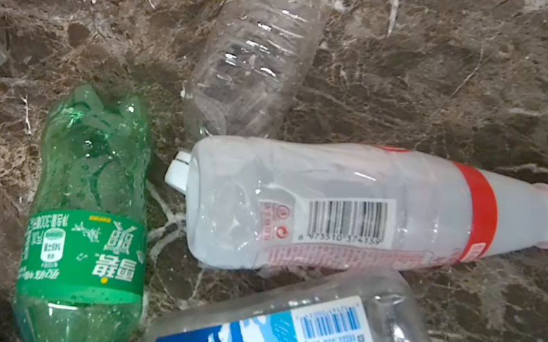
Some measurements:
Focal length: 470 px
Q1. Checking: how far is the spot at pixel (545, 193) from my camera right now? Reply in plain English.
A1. 0.271 metres from the camera.

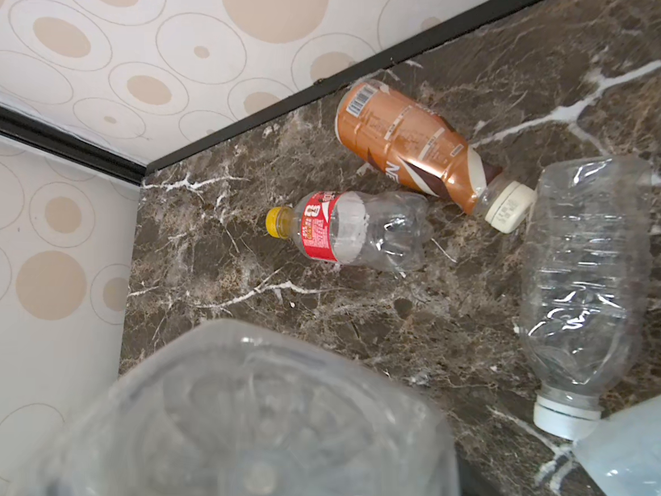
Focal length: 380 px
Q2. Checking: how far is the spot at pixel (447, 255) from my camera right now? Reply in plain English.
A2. 0.333 metres from the camera.

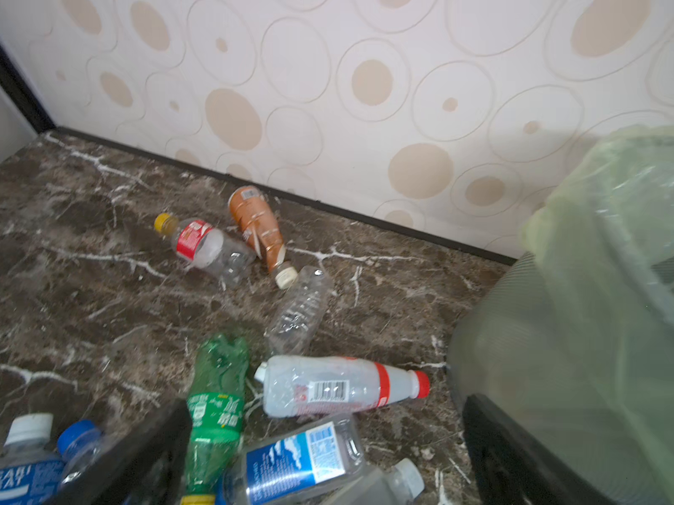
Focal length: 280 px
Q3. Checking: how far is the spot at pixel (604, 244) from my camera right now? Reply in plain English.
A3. 0.180 metres from the camera.

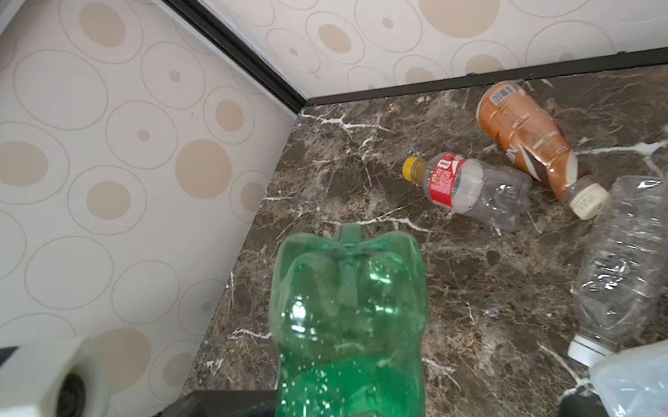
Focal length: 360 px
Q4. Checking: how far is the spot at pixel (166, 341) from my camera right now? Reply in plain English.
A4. 0.707 metres from the camera.

